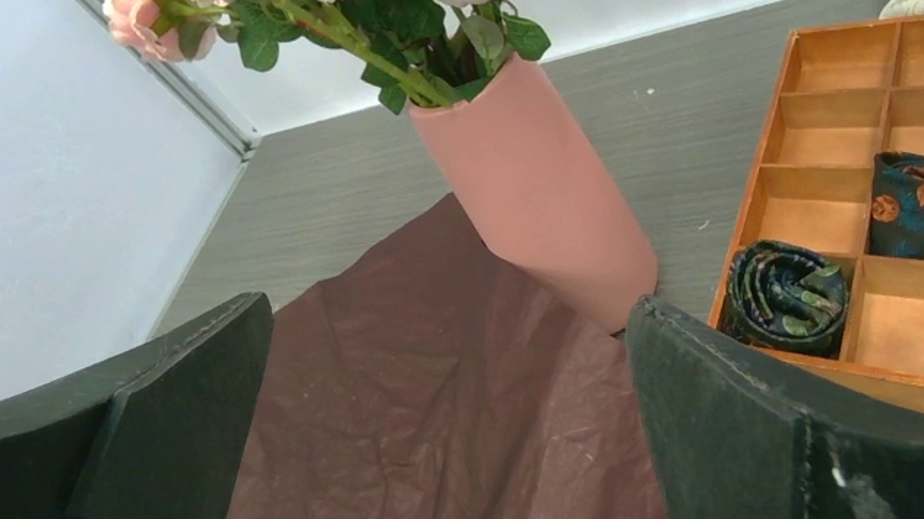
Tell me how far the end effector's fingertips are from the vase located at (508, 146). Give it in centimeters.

26.9 cm.

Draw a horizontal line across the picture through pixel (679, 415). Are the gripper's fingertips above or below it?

Above.

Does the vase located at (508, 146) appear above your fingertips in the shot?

Yes.

